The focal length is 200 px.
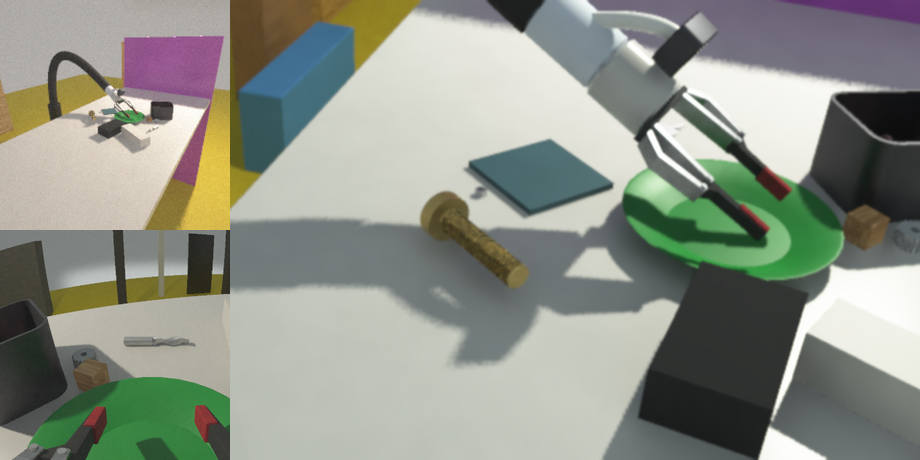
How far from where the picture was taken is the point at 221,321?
0.316m

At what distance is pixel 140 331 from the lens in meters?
0.313

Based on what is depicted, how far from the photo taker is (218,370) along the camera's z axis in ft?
0.688

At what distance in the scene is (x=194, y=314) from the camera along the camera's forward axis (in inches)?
13.75

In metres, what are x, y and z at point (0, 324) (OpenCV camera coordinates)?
(-0.166, -0.029, 0.259)

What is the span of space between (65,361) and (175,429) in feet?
0.561

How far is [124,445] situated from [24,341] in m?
0.121

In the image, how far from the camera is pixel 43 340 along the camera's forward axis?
0.177m

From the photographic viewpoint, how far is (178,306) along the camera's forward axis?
0.389m

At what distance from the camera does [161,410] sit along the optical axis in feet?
0.545

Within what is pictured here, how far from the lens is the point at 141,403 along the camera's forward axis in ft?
0.570

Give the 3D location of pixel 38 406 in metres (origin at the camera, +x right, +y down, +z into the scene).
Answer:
(-0.083, 0.063, 0.196)

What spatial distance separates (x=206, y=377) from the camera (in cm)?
20.4

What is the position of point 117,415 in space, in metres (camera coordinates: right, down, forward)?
(0.001, 0.062, 0.169)

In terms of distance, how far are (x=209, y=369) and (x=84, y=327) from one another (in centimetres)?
22.1
